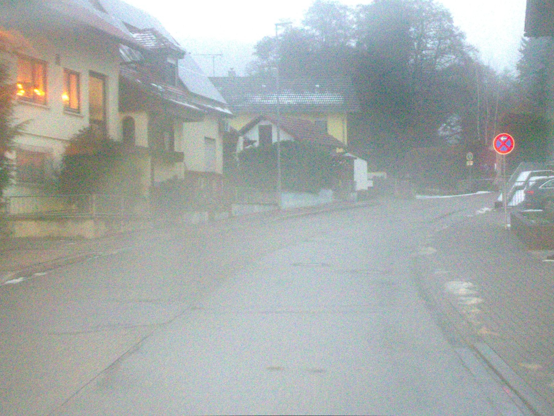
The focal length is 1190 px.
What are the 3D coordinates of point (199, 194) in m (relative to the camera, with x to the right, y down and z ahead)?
(-2.65, -0.46, 40.39)

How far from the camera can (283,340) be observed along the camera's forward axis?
12.0 meters

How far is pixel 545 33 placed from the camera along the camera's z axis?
1366 inches

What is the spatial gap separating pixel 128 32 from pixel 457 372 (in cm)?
2980

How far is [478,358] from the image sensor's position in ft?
36.1

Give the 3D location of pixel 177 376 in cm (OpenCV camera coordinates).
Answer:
(-81, 136, 968)

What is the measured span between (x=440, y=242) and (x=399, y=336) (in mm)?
17179

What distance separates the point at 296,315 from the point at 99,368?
4324 millimetres

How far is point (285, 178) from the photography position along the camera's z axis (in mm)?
51639

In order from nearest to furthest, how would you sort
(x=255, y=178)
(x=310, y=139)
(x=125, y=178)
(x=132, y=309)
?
(x=132, y=309)
(x=125, y=178)
(x=255, y=178)
(x=310, y=139)

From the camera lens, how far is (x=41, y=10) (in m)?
33.1

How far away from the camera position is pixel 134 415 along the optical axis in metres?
8.02

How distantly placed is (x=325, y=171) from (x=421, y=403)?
48.6m

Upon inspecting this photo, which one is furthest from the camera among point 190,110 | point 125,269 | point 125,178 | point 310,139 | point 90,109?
point 310,139

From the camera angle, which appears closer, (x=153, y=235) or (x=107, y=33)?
(x=153, y=235)

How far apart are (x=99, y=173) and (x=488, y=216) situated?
1110cm

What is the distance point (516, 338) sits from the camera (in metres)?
12.1

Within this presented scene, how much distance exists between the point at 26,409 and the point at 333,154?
50.3 meters

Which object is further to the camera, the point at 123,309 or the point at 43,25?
the point at 43,25

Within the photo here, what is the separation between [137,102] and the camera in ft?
129

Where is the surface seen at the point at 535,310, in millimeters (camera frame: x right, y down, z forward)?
(3121, 1227, 14329)

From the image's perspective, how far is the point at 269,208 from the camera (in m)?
48.2

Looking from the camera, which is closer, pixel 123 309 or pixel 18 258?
pixel 123 309
